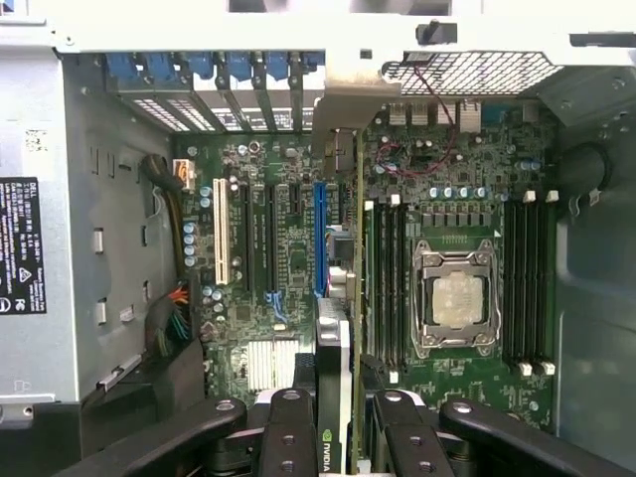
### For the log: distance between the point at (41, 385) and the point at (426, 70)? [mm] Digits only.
271

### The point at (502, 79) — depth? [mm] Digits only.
262

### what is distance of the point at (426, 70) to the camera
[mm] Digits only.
241

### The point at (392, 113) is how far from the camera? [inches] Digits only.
12.3

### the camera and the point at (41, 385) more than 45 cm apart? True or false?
false

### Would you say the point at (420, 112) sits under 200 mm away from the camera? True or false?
false

